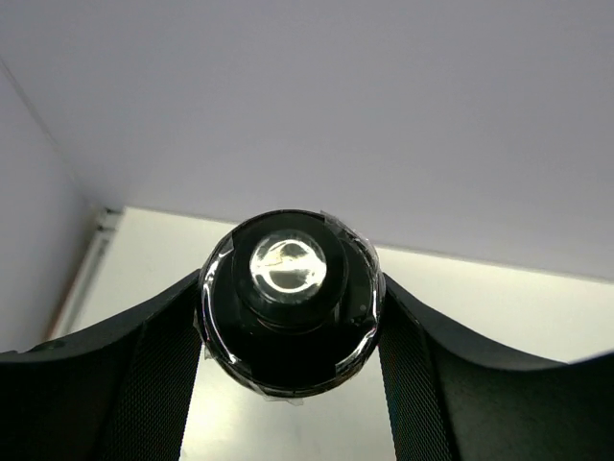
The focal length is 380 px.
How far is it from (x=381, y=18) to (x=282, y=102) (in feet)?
0.362

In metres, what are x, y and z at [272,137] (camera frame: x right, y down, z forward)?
(-0.033, -0.096, 0.379)

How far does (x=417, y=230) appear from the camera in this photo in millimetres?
498

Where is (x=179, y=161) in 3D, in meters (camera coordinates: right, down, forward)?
(-0.142, -0.081, 0.424)

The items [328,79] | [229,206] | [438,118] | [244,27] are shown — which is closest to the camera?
[244,27]

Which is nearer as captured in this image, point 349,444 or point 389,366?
point 389,366

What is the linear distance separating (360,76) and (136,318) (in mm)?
275

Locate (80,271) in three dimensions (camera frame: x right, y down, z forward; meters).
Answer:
(-0.291, 0.049, 0.481)

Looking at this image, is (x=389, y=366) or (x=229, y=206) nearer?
(x=389, y=366)

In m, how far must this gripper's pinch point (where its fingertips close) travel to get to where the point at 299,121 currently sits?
0.241

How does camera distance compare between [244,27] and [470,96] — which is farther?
[470,96]

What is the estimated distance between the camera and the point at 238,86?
0.329 m

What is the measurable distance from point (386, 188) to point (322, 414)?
0.263m

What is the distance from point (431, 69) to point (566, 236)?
325 mm

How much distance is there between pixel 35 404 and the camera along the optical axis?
0.055 meters

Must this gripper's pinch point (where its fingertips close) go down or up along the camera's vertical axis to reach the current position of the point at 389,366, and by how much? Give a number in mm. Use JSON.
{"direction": "down", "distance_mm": 23}

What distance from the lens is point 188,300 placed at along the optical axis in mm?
119

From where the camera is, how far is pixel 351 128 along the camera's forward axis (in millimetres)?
357

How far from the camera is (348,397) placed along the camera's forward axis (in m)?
0.427

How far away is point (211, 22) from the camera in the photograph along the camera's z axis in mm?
281

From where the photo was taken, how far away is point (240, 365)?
3.92 inches

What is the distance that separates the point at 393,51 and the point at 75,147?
358 mm

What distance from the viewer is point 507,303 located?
507 millimetres

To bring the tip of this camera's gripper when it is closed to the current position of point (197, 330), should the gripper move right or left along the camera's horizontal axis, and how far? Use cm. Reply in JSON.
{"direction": "left", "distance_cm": 3.1}

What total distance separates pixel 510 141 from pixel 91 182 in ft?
1.593

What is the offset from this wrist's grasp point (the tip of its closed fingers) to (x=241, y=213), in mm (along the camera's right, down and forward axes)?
(-80, -43, 352)

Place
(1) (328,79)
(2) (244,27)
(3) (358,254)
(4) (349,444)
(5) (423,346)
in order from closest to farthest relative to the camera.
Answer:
(5) (423,346), (3) (358,254), (2) (244,27), (1) (328,79), (4) (349,444)
